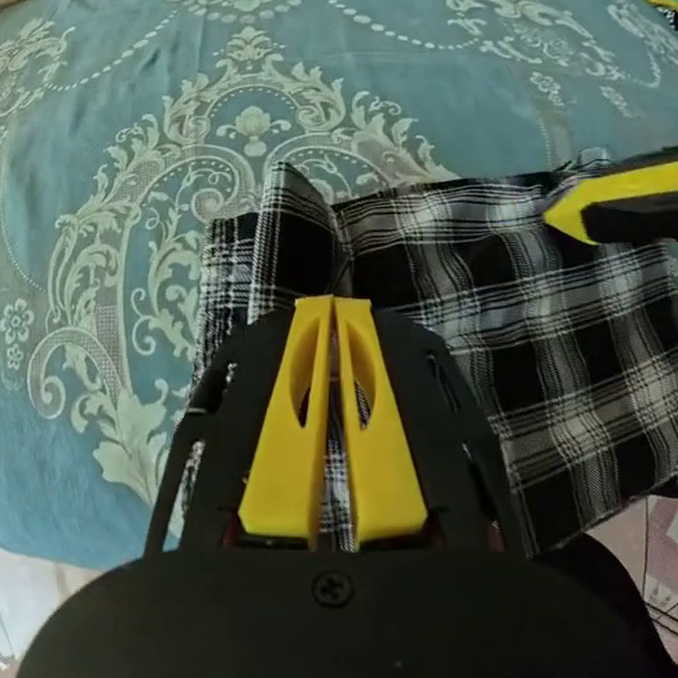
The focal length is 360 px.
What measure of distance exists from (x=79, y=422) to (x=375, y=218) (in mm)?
371

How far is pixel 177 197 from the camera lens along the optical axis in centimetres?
37.4

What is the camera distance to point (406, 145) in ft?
1.324

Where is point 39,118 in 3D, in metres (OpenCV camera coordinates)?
(-0.493, -0.352, 0.400)

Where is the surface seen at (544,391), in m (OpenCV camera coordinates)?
(0.188, 0.050, 0.303)

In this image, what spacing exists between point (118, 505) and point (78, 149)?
46.2cm

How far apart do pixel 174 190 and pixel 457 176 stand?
13.30 inches

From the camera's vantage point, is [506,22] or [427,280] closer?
[427,280]

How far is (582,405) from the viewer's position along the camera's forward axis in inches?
11.81

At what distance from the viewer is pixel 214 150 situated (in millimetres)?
390

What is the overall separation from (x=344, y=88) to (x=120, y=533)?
0.593 m

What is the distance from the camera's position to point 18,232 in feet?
1.168

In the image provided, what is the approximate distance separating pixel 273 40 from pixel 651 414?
27.70 inches

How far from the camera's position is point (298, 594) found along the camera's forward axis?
5.0cm

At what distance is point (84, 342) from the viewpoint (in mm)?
333

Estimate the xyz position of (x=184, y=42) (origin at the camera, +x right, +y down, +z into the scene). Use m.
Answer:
(-0.254, -0.481, 0.437)

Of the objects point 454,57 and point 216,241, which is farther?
point 454,57

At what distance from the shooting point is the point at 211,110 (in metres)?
0.405

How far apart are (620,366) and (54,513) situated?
2.000 ft

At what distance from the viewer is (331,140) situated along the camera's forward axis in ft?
1.312

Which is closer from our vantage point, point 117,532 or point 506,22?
point 117,532
